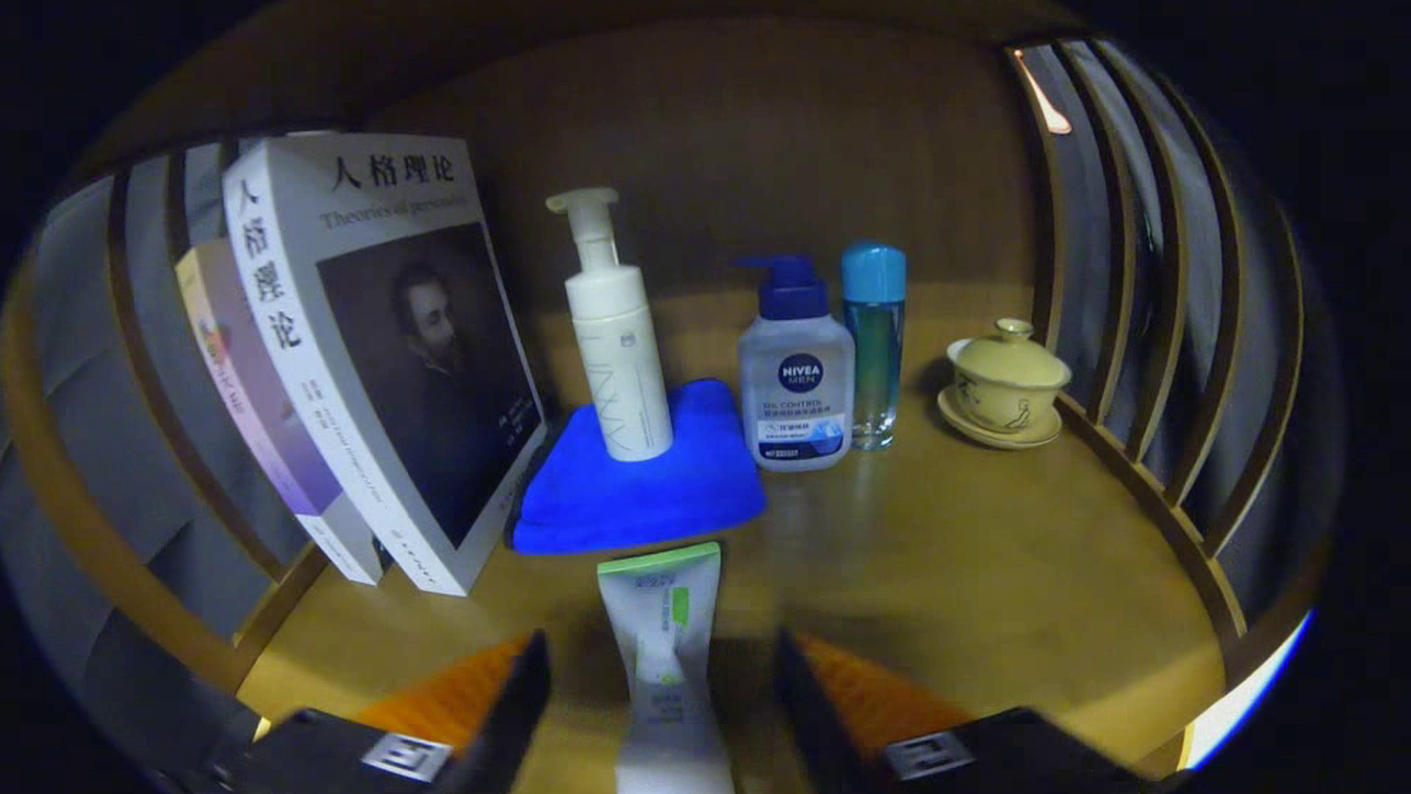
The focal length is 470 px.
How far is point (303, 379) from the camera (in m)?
0.143
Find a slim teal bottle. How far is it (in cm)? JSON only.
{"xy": [870, 262], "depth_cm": 19.3}
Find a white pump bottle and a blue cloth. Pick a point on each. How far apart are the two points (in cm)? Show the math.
White pump bottle: at (611, 314), depth ≈ 22.8 cm
Blue cloth: at (605, 504), depth ≈ 23.6 cm
Offset in the image plane ≈ 11.1 cm
Depth offset = 23.6 − 22.8 = 0.8 cm
Distance = √(offset in the image plane² + depth offset²) = √(11.1² + 0.8²) = 11.1 cm
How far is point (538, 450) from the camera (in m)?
0.313
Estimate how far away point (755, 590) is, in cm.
19.7
